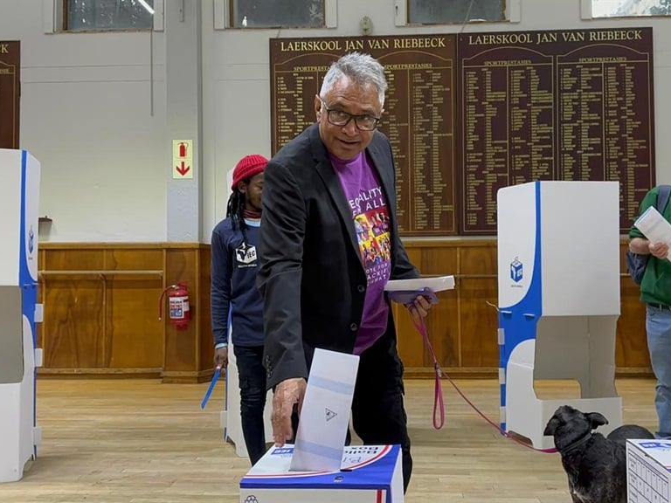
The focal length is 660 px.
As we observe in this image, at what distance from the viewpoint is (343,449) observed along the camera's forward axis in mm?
1239

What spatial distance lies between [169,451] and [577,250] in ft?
7.97

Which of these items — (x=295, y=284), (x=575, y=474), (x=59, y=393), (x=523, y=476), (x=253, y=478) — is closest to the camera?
(x=253, y=478)

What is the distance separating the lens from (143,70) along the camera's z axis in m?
6.40

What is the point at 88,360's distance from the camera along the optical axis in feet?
20.3

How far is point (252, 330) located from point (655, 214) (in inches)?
69.8

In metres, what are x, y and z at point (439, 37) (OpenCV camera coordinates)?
(0.97, -1.98, 6.07)

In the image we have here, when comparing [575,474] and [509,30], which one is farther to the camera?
[509,30]

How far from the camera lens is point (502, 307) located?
391 cm

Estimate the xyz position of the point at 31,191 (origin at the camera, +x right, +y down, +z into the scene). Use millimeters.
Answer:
(-1489, -293, 3288)

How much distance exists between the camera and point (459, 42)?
6060mm

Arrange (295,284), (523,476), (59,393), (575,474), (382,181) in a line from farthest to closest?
(59,393)
(523,476)
(575,474)
(382,181)
(295,284)

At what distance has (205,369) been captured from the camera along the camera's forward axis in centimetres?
601

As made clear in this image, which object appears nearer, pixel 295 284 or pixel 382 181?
pixel 295 284

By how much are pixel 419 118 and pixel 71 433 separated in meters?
3.92

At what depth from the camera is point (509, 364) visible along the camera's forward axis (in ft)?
12.4

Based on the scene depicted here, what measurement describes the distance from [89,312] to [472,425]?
383 centimetres

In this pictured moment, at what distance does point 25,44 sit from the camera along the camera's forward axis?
6.46 metres

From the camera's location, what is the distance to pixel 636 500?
1.58 metres

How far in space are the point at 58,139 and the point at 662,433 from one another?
5732mm

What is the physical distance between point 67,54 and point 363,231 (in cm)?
584

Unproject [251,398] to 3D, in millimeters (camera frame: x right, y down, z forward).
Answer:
(-306, 537, 2419)

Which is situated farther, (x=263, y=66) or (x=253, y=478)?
(x=263, y=66)
